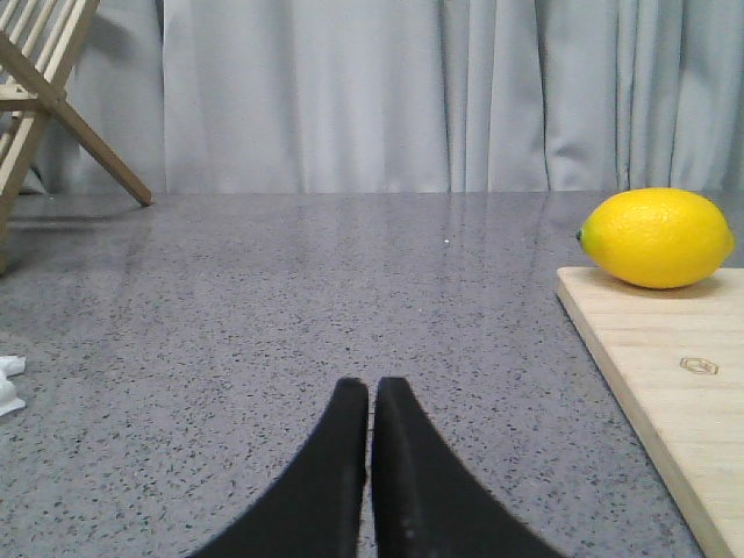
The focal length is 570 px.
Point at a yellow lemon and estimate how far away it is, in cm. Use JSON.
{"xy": [657, 238], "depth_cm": 34.5}
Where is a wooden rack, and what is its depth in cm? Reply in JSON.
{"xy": [40, 94], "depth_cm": 49.5}
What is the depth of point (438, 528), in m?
0.07
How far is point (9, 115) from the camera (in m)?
0.56
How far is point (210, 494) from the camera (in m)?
0.24
